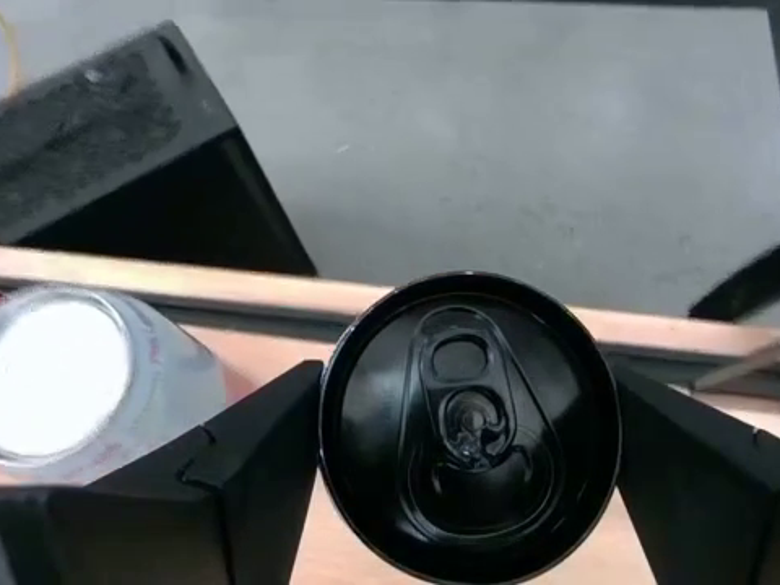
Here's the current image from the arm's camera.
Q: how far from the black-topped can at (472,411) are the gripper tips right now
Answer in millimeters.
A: Around 12 mm, I'd say.
